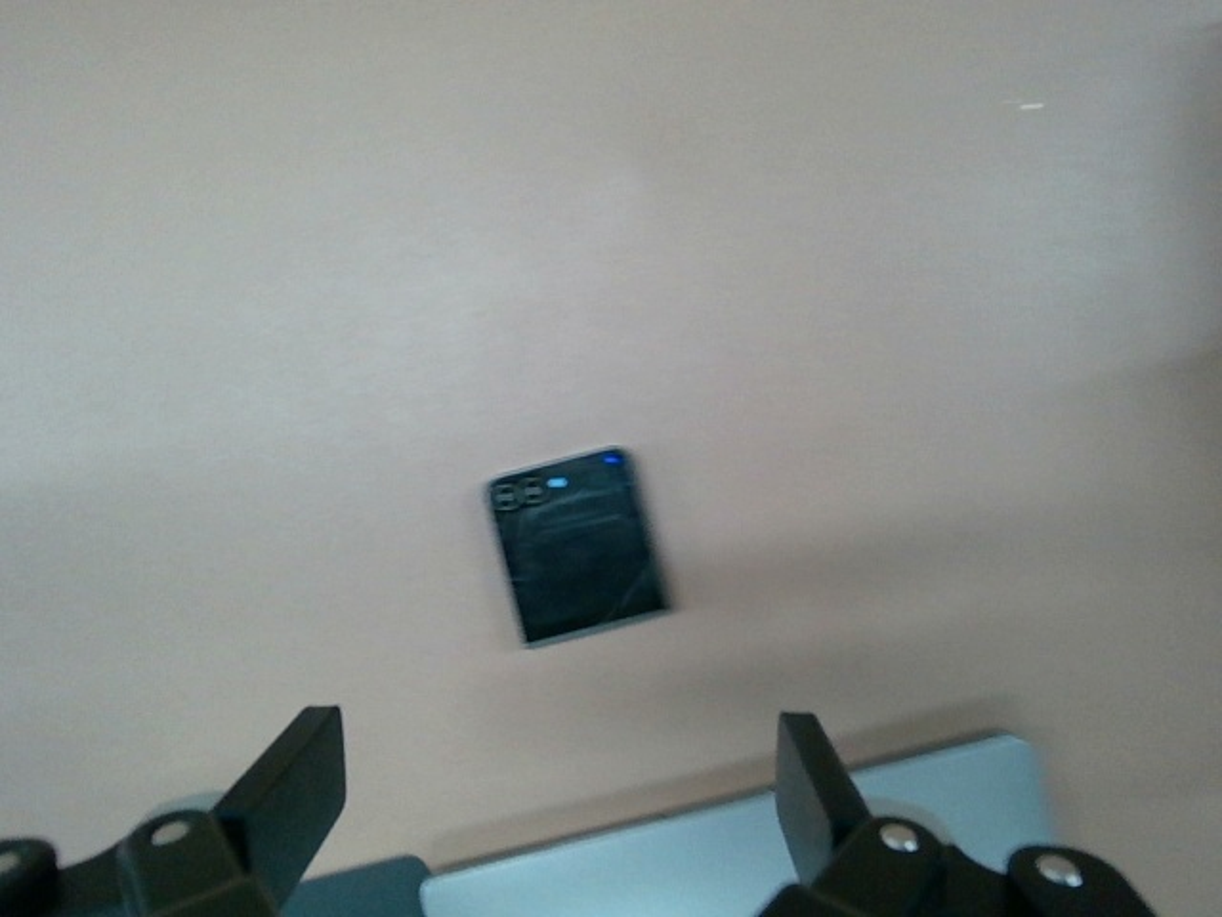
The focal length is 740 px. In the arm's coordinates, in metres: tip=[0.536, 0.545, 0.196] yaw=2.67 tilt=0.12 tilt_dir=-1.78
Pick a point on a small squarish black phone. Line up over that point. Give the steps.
Small squarish black phone: pixel (579, 543)
Where the gripper would land: (602, 583)
Gap right in the picture ~ -0.010 m
Gap up in the picture ~ 0.020 m
Picture right, in the arm's axes = (cos(yaw), sin(yaw)) = (cos(2.67), sin(2.67)) = (-0.891, 0.454)
Picture up, in the arm's axes = (-sin(yaw), cos(yaw)) = (-0.454, -0.891)
Move = gap right * picture right + gap up * picture up = -0.010 * (-0.891, 0.454) + 0.020 * (-0.454, -0.891) = (0.000, -0.022) m
Goal = tip + move = (0.536, 0.545) + (0.000, -0.022) = (0.536, 0.523) m
Length of the move = sqrt(0.000**2 + (-0.022)**2) = 0.022 m
Lined up already (within 0.02 m)? 0.022 >= 0.02, so no
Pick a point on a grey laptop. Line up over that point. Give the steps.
Grey laptop: pixel (766, 858)
Where the gripper would land: (602, 583)
Gap right in the picture ~ 0.078 m
Gap up in the picture ~ -0.133 m
Picture right, in the arm's axes = (cos(yaw), sin(yaw)) = (cos(2.67), sin(2.67)) = (-0.891, 0.454)
Picture up, in the arm's axes = (-sin(yaw), cos(yaw)) = (-0.454, -0.891)
Move = gap right * picture right + gap up * picture up = 0.078 * (-0.891, 0.454) + (-0.133) * (-0.454, -0.891) = (-0.009, 0.154) m
Goal = tip + move = (0.536, 0.545) + (-0.009, 0.154) = (0.527, 0.699) m
Length of the move = sqrt((-0.009)**2 + 0.154**2) = 0.154 m
Lined up already (within 0.02 m)? 0.154 >= 0.02, so no
